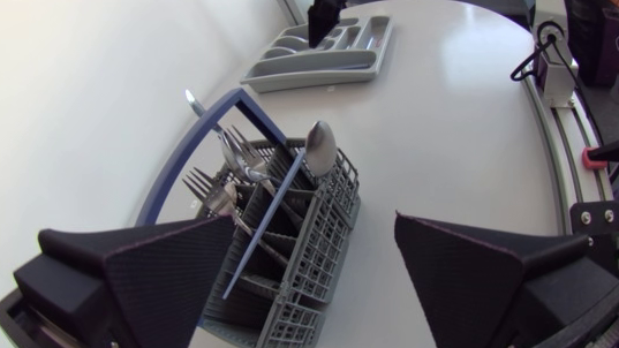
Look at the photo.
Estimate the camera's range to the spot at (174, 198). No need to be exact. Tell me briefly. Its depth is about 55 cm.
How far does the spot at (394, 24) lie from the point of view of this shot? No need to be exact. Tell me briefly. I'd say 61 cm.
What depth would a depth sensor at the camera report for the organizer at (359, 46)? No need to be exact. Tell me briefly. Somewhere near 54 cm.
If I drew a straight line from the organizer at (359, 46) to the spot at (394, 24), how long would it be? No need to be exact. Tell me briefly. The distance is about 18 cm.
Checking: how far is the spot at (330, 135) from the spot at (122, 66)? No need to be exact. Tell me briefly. They're about 70 cm apart.
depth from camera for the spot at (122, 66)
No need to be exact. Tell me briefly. Estimated at 55 cm.
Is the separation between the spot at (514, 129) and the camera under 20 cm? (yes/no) no
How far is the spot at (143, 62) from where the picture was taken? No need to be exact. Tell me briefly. Around 61 cm.
